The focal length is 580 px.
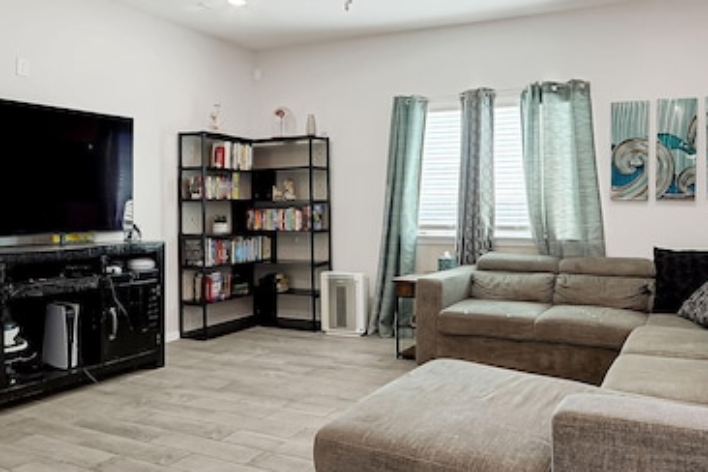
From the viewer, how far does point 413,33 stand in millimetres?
5242

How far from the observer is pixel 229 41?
580 cm

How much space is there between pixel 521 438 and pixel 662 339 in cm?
169

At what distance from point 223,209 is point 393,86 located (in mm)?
2046

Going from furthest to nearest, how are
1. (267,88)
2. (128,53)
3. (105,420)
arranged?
1. (267,88)
2. (128,53)
3. (105,420)

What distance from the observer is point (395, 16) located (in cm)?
481

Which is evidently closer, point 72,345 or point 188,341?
point 72,345

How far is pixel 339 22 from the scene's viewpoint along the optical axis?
5031mm

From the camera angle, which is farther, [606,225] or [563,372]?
[606,225]

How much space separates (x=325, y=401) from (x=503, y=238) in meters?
2.17

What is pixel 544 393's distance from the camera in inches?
81.4

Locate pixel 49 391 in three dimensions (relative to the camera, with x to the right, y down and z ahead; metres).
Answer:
(-1.86, 0.96, 3.93)

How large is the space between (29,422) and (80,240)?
4.54ft

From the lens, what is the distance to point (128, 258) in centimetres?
440

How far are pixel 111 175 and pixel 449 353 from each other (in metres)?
2.76

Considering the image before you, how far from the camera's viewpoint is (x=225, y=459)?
284 centimetres

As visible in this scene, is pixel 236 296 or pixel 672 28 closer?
pixel 672 28

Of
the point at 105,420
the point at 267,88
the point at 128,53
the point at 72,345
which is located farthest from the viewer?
the point at 267,88

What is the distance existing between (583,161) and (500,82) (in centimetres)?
102

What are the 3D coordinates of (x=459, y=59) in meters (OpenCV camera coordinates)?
(0.95, -1.58, 5.03)

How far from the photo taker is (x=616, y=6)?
4316 millimetres

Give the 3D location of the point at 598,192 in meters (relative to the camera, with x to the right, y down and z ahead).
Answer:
(1.95, -0.35, 4.40)

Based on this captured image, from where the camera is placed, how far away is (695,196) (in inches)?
160
